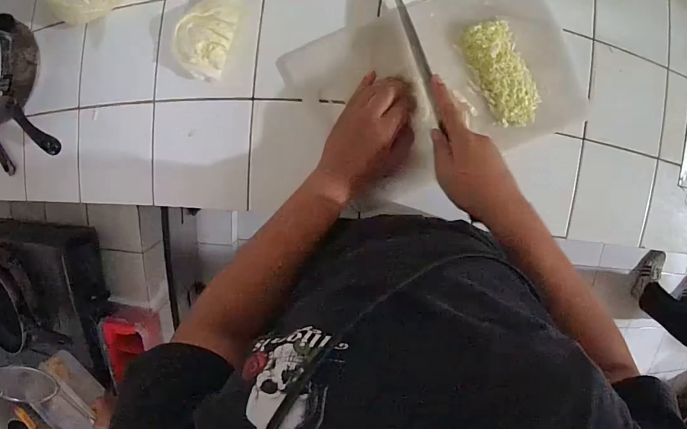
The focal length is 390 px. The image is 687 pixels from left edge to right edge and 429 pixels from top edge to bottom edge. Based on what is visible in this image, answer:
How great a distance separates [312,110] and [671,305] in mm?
1850

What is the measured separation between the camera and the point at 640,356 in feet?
4.748

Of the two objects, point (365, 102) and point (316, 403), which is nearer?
point (316, 403)

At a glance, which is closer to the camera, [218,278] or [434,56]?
[218,278]

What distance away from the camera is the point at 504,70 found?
1.495ft

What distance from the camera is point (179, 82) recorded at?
507 millimetres

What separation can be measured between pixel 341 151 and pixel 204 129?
0.210m

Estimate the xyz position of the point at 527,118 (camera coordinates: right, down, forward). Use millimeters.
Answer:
(244, -136, 479)

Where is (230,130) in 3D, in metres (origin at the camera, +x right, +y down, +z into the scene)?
(-0.156, -0.117, 0.519)

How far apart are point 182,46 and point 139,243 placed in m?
0.471

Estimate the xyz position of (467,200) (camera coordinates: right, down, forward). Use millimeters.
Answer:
(129, -16, 396)

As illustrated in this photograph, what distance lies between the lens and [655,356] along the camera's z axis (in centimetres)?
147.6

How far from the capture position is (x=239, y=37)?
1.602ft

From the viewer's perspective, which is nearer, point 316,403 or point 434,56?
point 316,403

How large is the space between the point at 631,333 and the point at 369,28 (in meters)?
1.745

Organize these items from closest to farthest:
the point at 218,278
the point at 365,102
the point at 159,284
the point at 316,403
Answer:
the point at 316,403
the point at 218,278
the point at 365,102
the point at 159,284

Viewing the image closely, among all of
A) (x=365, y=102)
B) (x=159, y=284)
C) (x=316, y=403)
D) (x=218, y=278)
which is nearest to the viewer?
(x=316, y=403)

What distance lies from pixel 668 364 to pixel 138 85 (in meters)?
2.532

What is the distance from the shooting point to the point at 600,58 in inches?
18.00

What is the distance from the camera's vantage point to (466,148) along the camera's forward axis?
411 mm

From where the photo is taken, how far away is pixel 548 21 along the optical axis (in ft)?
1.488

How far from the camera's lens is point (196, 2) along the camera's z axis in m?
0.477

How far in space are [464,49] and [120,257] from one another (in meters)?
0.756
